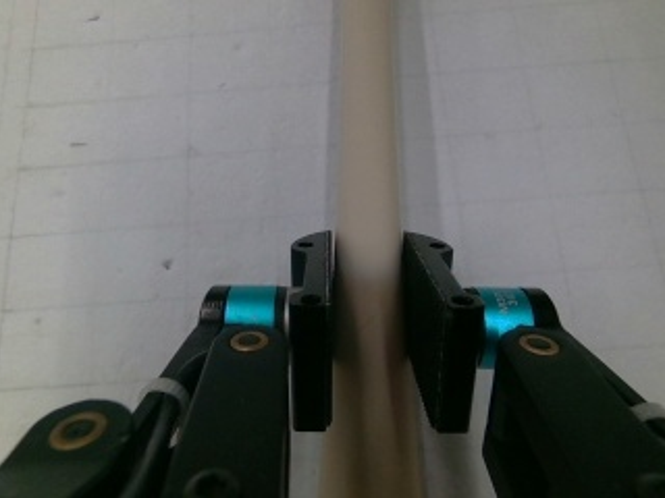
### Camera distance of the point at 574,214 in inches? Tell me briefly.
It's 4.6 inches away.

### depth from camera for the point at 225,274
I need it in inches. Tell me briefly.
It's 4.5 inches away.

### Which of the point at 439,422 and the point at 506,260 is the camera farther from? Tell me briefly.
The farther one is the point at 506,260.

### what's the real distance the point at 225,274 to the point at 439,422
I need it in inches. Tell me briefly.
Somewhere around 2.5 inches.

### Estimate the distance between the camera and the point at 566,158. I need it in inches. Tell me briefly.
About 4.8 inches.

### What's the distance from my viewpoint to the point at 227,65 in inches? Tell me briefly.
5.1 inches.

